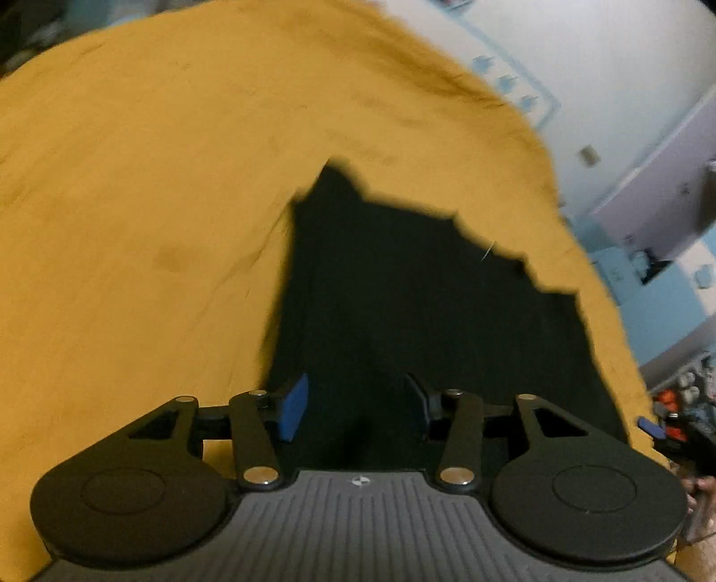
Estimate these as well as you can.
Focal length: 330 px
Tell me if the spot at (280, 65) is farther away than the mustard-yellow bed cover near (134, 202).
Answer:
Yes
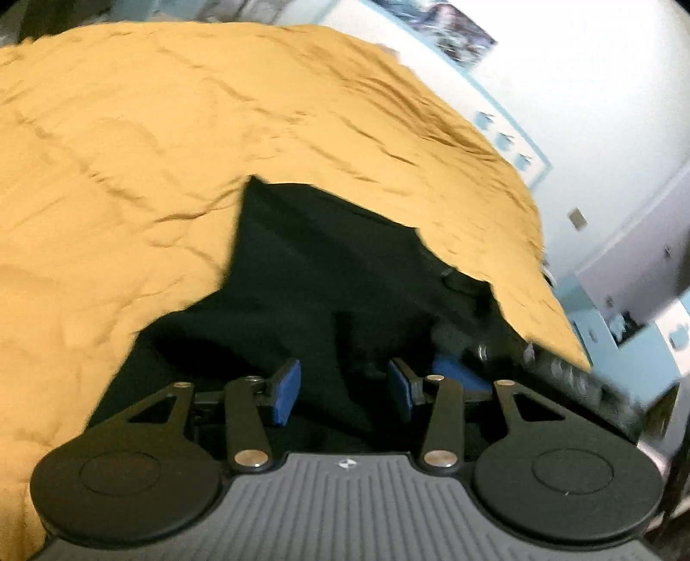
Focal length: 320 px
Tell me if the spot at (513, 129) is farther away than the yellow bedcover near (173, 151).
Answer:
Yes
